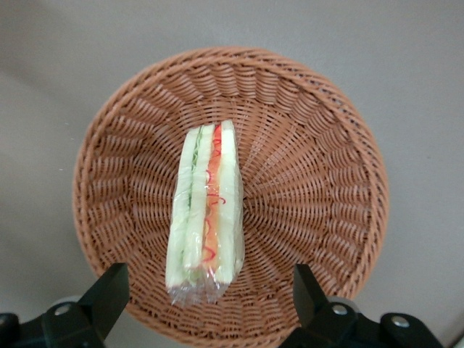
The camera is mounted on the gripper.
Q: What two moves in the plane at right angles to the fingers would put the TCP in line with the sandwich @ 204,211?
A: Slide 1.0 centimetres left and 1.9 centimetres up.
Q: From the wrist camera view, how far is the round brown wicker basket @ 312,175 from the fingertips?
A: About 16.8 centimetres.
Q: By how much should the gripper move forward to bring its tips level with the sandwich @ 204,211?
A: Approx. 5.3 centimetres.
